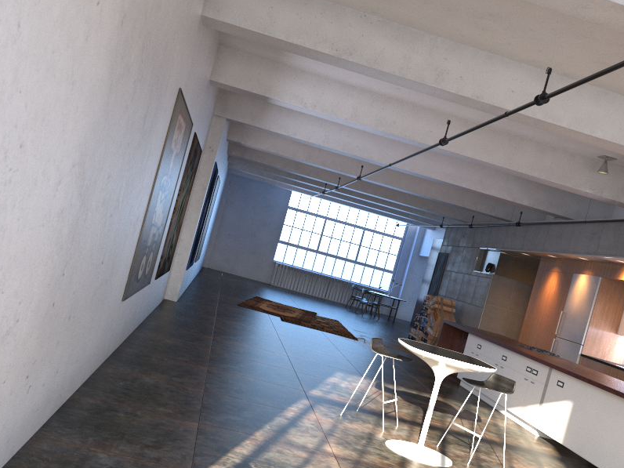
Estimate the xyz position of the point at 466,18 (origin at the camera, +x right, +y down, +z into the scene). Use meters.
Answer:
(1.42, -1.99, 6.49)

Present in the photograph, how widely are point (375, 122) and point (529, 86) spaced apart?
3081 mm

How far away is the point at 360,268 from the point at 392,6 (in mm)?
20010

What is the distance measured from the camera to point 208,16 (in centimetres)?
687

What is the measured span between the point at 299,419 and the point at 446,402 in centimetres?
385

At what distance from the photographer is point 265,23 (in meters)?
6.94

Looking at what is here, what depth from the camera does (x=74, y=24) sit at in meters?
2.82

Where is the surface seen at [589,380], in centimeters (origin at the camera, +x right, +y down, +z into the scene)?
(309, 163, 767)

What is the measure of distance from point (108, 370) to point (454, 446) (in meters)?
3.47

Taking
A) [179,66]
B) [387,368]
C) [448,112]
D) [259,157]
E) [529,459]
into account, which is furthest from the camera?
[259,157]

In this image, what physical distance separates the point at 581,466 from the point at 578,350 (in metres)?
4.89

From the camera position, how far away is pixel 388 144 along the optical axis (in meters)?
13.0

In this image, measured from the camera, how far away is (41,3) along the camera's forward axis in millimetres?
2380

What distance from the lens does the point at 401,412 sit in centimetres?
794

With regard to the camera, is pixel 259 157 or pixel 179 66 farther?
pixel 259 157

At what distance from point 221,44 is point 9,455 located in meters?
7.15

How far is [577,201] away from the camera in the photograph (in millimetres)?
13451

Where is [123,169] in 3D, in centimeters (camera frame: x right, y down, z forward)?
(-131, -44, 482)

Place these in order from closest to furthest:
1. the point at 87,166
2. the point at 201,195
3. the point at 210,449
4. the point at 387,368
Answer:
the point at 87,166 → the point at 210,449 → the point at 387,368 → the point at 201,195

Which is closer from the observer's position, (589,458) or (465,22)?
(465,22)

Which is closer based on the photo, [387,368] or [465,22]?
[465,22]

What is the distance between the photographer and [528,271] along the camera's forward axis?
16086 mm

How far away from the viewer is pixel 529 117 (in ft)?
24.1
